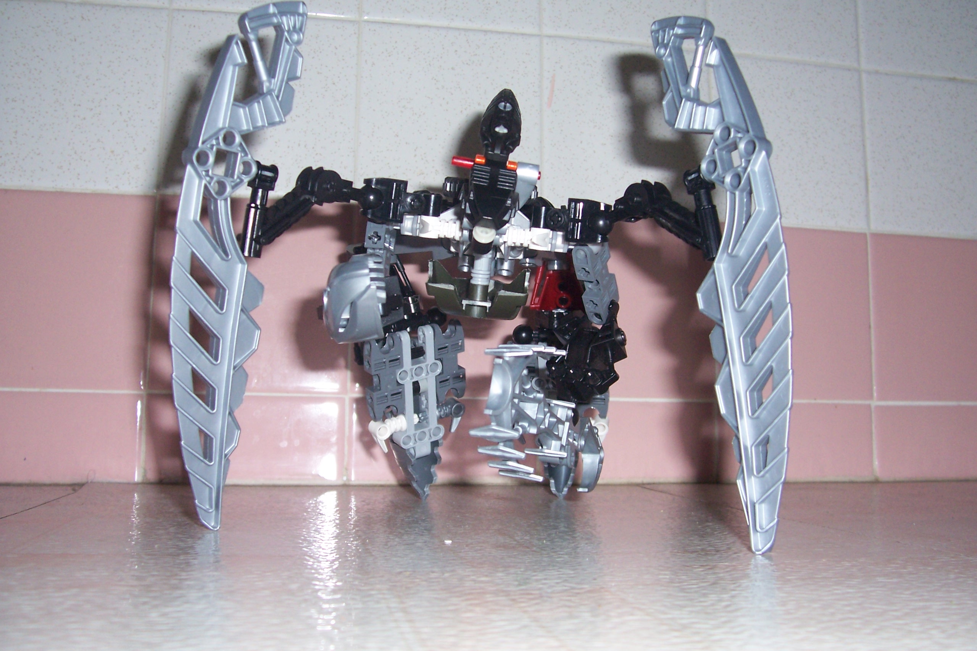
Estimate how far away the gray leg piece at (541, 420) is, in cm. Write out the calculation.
Endpoints: (553, 346), (554, 494)
Real span: about 7.0 cm
Span in the image = sqrt((554 - 553)^2 + (494 - 346)^2) = 148 px
Focal length: about 920 px
Distance from the camera = focal length * real span / span in the image = 920 * 7.0 / 148 = 43.5 cm
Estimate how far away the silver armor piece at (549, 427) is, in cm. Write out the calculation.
Endpoints: (554, 346), (554, 493)
Real span: about 7.0 cm
Span in the image = 493 - 346 = 147 px
Distance from the camera = focal length * real span / span in the image = 920 * 7.0 / 147 = 43.8 cm
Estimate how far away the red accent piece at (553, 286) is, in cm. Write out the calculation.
Endpoints: (569, 254), (569, 310)
Real span: about 2.8 cm
Span in the image = 310 - 254 = 56 px
Distance from the camera = focal length * real span / span in the image = 920 * 2.8 / 56 = 46.0 cm
